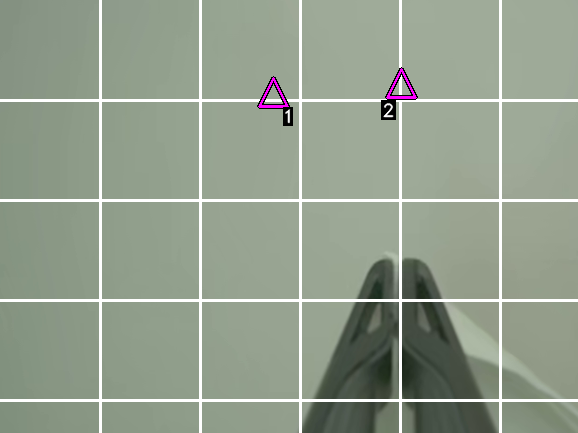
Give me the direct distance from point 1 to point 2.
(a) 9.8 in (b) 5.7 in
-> b
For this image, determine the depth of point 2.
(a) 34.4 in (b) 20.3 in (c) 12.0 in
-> b
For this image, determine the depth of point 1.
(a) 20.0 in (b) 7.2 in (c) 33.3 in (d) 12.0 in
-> a
